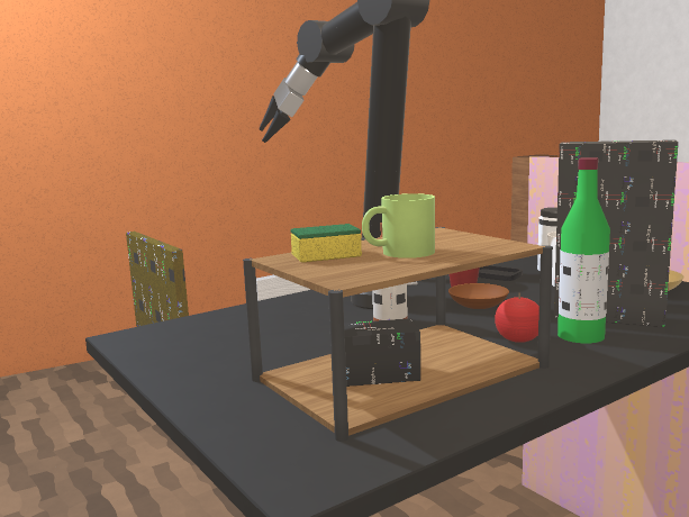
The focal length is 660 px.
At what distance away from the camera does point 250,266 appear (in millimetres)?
945

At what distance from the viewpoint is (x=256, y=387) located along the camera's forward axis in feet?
3.162

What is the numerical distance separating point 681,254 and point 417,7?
875 millimetres

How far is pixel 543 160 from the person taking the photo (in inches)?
71.93

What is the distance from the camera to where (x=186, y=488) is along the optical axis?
2146 mm

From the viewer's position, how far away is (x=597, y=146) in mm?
1129

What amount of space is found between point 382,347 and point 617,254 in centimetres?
50.3

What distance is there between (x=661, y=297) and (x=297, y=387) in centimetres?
66.2

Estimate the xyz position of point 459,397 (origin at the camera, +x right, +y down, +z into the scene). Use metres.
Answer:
(0.158, 0.191, 0.903)

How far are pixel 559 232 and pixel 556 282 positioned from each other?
0.310 feet

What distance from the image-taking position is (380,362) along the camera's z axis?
0.928 meters

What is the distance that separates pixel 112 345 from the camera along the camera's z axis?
1168 mm

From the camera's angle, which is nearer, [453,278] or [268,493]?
[268,493]

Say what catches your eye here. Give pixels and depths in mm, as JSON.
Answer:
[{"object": "sponge", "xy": [326, 243], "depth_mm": 920}, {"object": "box", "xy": [631, 219], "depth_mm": 1133}, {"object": "bowl", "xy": [478, 293], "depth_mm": 1360}]

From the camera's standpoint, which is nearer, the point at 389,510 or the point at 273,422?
the point at 273,422

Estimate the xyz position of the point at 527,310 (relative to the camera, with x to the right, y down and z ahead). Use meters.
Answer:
(0.299, 0.085, 1.071)

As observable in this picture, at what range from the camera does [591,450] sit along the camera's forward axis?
72.62 inches

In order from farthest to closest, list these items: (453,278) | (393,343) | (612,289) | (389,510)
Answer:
(389,510), (453,278), (612,289), (393,343)
